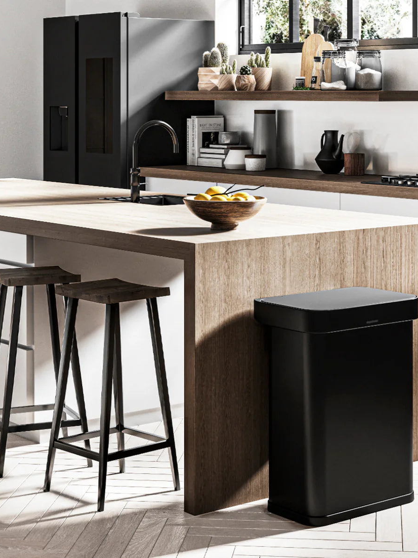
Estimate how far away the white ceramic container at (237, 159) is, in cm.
695.3
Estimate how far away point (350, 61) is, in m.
6.27
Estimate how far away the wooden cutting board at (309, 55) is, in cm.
662.5
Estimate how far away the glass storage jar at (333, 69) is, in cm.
628.5
